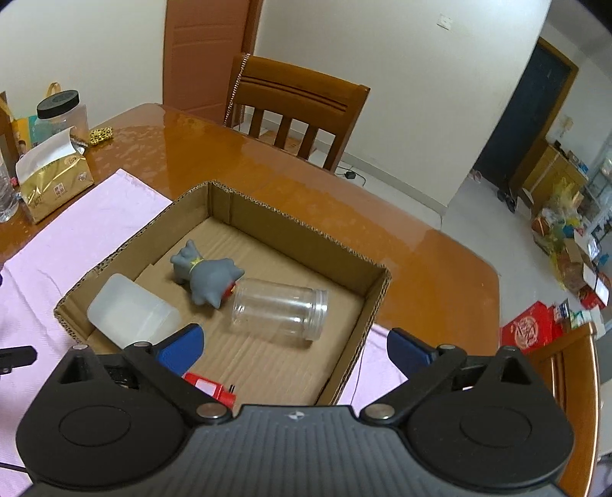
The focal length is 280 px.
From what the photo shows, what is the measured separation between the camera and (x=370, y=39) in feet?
4.426

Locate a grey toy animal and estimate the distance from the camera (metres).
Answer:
(207, 277), 0.279 metres

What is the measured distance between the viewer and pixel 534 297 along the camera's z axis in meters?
1.650

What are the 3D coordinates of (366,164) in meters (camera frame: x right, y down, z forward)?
(0.514, -0.732, 2.005)

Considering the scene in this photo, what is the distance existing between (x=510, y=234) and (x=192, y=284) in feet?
9.106

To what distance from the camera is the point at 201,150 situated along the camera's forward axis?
501mm

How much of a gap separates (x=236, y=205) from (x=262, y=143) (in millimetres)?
275

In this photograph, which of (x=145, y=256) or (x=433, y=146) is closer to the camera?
(x=145, y=256)

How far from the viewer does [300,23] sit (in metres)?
1.440

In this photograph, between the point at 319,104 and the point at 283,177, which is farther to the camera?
the point at 319,104

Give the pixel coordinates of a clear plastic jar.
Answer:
(279, 314)

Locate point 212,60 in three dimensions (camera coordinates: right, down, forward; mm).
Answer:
(-571, -1360, 1494)

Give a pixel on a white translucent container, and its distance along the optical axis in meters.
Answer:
(132, 315), 0.228 meters

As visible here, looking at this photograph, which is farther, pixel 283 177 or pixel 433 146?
pixel 433 146

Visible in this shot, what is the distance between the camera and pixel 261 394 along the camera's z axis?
0.823 feet

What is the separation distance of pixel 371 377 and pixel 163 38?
5.422 feet

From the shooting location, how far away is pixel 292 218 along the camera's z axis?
1.064 ft

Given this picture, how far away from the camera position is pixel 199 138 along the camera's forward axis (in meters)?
0.527

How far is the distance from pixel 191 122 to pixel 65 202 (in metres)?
0.344

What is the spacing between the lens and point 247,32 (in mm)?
1532
